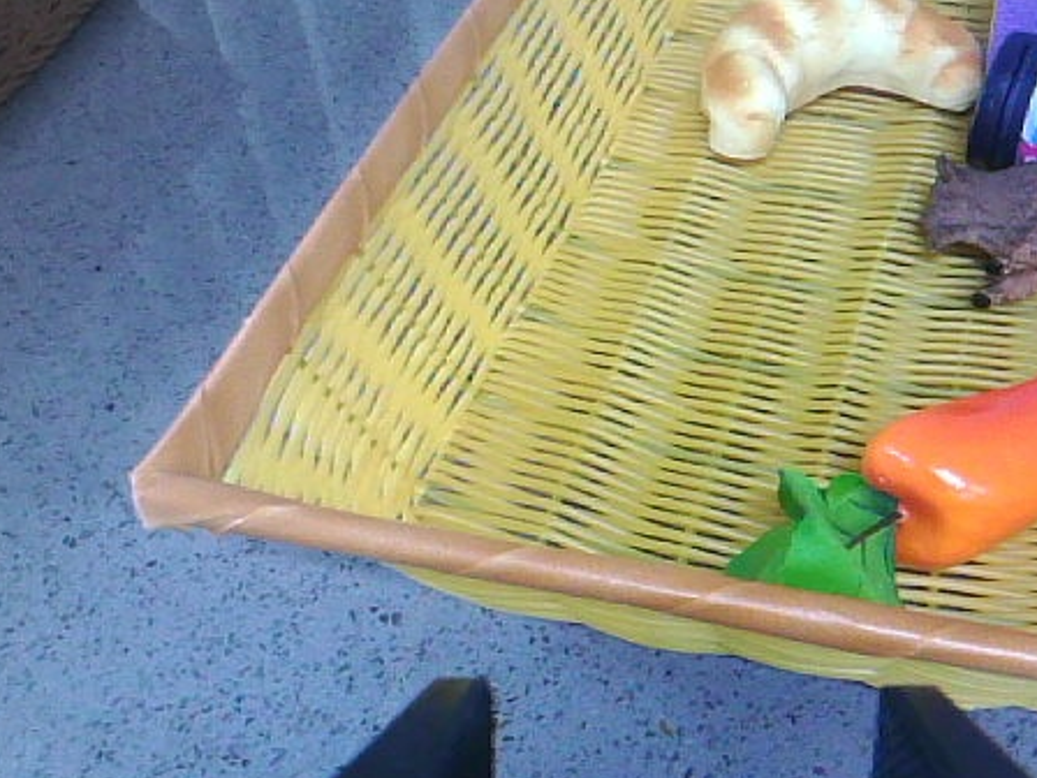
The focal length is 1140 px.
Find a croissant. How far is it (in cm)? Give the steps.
Position in the image: (813, 33)
Edges: (701, 81), (956, 21)
Span in the image = sqrt((956 - 701)^2 + (81 - 21)^2) = 262 px
True span ≈ 10.1 cm
Depth = focal length * true span / span in the image = 1140 * 10.1 / 262 = 43.9 cm
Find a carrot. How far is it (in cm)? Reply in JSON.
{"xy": [977, 466], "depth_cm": 28.7}
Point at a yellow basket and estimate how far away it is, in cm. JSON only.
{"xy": [531, 376], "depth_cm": 35.5}
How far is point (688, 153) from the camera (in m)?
0.425
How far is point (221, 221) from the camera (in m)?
0.420
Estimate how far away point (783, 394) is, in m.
0.351
